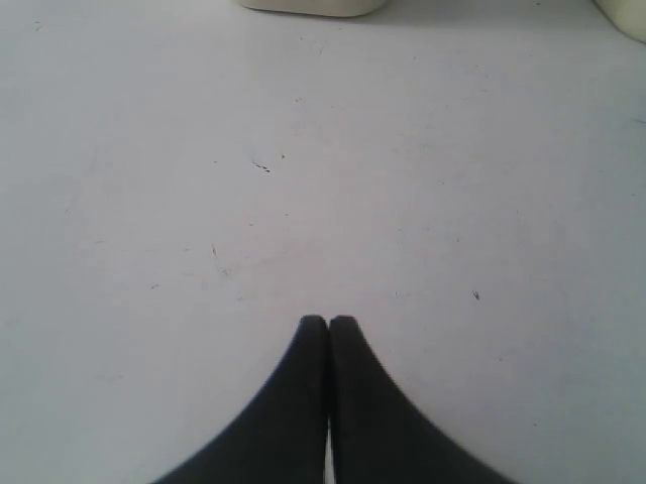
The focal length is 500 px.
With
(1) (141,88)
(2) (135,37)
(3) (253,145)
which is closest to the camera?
(3) (253,145)

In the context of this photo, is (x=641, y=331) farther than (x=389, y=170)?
No

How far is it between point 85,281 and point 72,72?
0.676 ft

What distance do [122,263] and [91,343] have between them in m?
0.046

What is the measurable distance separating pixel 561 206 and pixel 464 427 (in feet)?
0.506

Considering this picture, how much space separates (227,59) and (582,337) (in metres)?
0.317

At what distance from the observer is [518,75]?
394 mm

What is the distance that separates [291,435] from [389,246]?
209 mm

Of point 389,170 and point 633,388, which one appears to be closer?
point 633,388

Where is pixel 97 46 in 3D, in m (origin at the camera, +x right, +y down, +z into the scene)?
(-0.183, -0.141, 0.410)

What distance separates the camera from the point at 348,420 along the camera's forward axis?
2.94 inches

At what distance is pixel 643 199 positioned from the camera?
304 millimetres

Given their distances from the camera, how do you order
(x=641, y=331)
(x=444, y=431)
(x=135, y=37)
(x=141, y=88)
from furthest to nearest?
(x=135, y=37), (x=141, y=88), (x=641, y=331), (x=444, y=431)

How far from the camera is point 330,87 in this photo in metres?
0.378

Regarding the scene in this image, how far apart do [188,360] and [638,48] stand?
0.435m

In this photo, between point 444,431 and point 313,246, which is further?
point 313,246

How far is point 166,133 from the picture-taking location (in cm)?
33.6

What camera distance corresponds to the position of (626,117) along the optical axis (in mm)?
359

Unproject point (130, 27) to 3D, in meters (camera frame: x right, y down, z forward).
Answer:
(-0.165, -0.166, 0.434)

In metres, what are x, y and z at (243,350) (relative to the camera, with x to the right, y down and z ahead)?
(-0.036, 0.061, 0.231)

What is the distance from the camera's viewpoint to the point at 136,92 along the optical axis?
14.50 inches

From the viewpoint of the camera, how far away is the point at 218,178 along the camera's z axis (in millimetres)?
308

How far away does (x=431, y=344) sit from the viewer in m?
0.235
